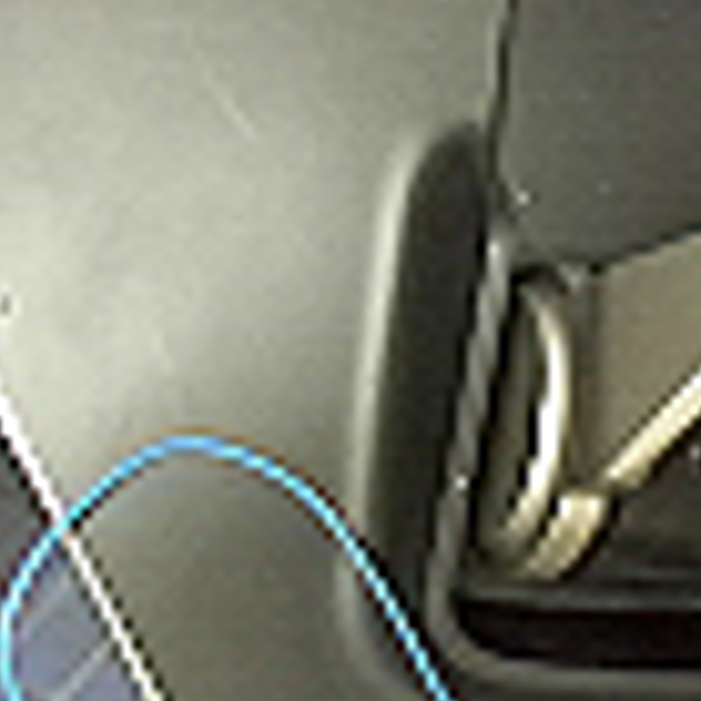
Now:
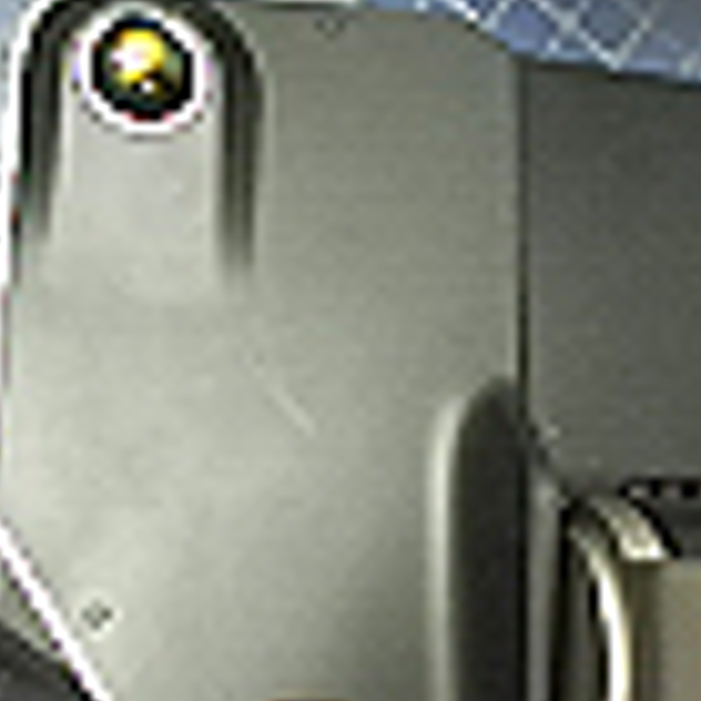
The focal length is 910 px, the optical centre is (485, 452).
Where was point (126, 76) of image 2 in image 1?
out of view
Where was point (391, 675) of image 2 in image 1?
[309, 422]
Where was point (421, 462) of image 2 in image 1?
[372, 197]
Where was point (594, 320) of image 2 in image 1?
[583, 84]
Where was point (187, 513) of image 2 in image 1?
[105, 207]
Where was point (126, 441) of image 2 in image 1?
[41, 113]
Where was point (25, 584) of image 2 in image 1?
out of view
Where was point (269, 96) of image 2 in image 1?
out of view
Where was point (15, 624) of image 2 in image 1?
out of view
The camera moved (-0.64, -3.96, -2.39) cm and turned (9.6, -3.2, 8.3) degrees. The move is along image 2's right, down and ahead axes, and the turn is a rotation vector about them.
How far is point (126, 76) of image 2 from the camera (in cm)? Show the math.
In image 1: out of view, so can't triangulate
Depth ≈ 38.9 cm
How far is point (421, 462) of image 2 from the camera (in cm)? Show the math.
In image 1: (372, 197)
Lens distortion: small
Corrected for the turn = (372, 197) rotated by (-9.6, 3.2, -8.3) degrees = (402, 371)
Parallax in y = 371 - 462 = -91 px
Pixels from centre = 371 - 452 = -81 px
Depth = (focal length * move down - pixels from centre * move ahead) / parallax = (910 * (-3.96) - (-81) * (-2.39)) / (-91) = (-3603.6 - 193.59) / (-91) = -3797.19 / (-91) = 41.7 cm
